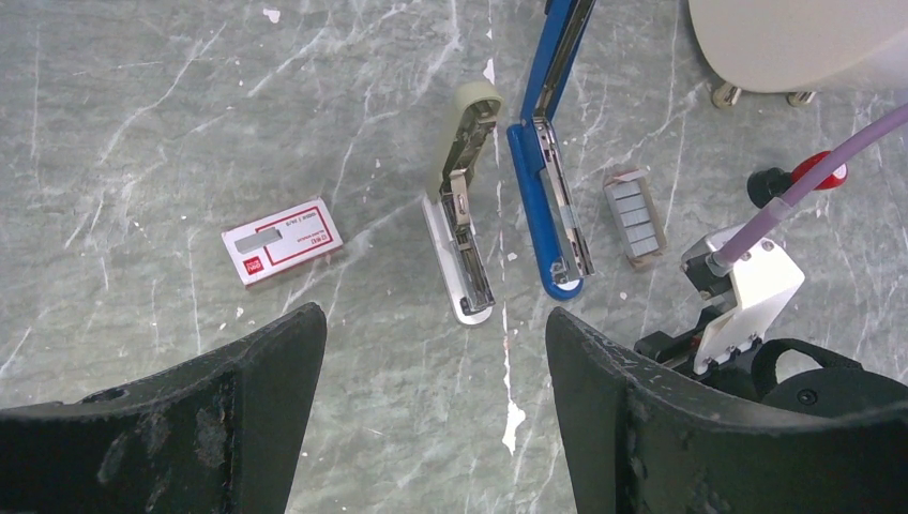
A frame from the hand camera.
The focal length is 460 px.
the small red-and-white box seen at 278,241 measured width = 36 mm.
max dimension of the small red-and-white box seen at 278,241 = 68 mm.
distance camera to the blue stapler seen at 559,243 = 376 mm.
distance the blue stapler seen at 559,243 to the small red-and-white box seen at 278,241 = 213 mm.
